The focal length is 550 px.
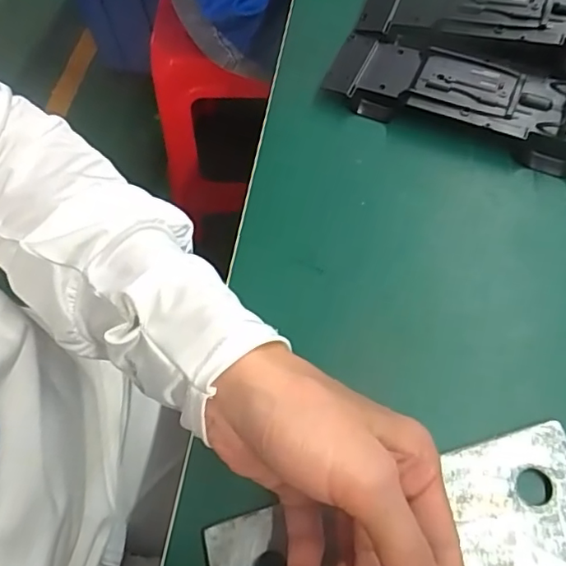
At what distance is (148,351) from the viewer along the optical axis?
0.806 ft

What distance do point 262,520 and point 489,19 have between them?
1.231 feet

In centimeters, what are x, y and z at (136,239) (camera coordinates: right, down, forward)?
(-7.0, -2.1, 26.5)

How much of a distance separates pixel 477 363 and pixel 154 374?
7.70 inches

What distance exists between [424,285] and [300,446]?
178mm

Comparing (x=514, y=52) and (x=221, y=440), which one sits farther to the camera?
(x=514, y=52)

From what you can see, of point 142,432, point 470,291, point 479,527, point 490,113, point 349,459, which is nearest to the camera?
point 349,459

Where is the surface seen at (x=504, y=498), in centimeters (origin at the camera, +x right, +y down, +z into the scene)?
(11.4, 11.0, 28.3)

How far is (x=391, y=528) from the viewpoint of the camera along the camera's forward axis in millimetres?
195

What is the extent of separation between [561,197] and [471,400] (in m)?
0.158

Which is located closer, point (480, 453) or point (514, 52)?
point (480, 453)

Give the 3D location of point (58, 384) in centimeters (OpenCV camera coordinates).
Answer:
(-15.4, 6.9, 38.5)

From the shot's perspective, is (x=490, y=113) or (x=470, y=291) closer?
(x=470, y=291)

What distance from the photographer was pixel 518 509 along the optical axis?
28.1 cm

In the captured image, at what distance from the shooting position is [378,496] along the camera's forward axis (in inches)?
7.67

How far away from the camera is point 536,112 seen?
377mm

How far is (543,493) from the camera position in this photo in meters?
0.286

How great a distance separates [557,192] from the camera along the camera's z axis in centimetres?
37.4

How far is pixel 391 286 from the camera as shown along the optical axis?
34.9cm

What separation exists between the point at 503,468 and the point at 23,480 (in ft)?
0.852

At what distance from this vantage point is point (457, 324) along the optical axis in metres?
0.339

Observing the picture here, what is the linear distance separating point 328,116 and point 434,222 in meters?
0.117

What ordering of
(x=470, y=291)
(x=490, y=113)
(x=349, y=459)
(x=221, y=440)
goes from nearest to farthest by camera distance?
(x=349, y=459) < (x=221, y=440) < (x=470, y=291) < (x=490, y=113)
